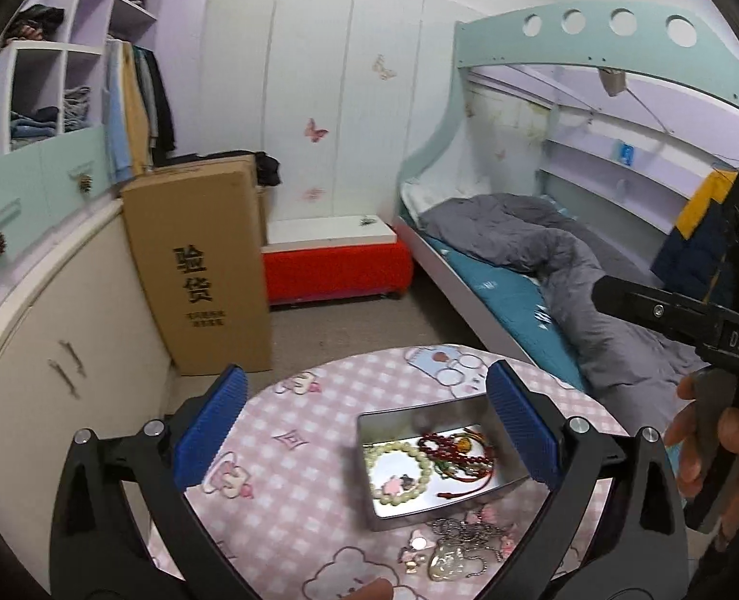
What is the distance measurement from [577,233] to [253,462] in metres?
1.582

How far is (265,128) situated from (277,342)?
106.1 cm

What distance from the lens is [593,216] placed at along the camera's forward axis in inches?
58.08

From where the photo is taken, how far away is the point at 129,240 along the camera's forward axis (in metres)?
0.726

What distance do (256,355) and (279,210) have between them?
80.9 cm

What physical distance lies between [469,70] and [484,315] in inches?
54.70

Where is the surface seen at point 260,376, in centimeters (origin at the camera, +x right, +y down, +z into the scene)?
(-45.8, 33.0, 116.8)

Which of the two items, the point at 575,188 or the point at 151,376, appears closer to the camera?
the point at 151,376

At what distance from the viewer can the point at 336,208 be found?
5.296 ft

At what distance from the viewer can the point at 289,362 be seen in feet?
4.109

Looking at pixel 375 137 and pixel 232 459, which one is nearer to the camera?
pixel 232 459

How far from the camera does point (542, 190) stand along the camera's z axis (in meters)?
1.913

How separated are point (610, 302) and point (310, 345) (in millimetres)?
1313

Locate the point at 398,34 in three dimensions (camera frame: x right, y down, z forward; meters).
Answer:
(0.156, -1.390, 1.086)

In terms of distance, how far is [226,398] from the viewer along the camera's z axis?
9.1 cm

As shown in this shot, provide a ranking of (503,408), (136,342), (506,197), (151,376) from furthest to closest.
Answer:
(506,197) > (151,376) > (136,342) > (503,408)

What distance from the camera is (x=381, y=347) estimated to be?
137.4 cm

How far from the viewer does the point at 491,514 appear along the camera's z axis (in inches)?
8.03

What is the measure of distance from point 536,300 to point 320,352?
948 mm

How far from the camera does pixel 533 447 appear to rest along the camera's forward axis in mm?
70

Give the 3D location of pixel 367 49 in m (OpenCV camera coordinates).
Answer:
(-0.008, -1.274, 1.113)

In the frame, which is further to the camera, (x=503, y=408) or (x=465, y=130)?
(x=465, y=130)

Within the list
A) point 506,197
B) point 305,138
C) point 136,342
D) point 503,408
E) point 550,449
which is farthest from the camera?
point 506,197
